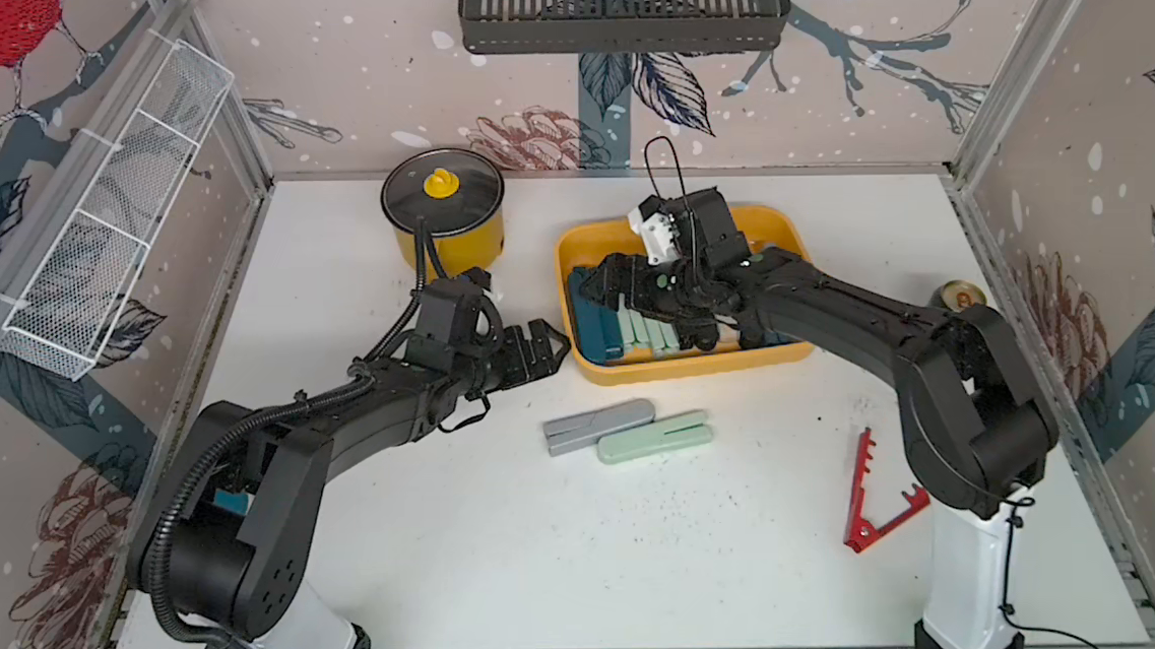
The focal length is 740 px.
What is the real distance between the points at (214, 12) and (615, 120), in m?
0.609
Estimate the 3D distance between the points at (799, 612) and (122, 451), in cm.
82.9
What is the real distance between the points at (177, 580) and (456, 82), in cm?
83.1
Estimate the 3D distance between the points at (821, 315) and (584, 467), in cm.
40.5
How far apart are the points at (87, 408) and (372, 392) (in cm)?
46.6
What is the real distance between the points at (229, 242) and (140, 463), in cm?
37.6
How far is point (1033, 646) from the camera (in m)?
0.653
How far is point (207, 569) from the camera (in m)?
0.453
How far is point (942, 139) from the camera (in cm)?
122.5
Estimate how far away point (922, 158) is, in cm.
126.7
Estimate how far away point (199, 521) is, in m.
0.470
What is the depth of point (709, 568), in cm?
84.0
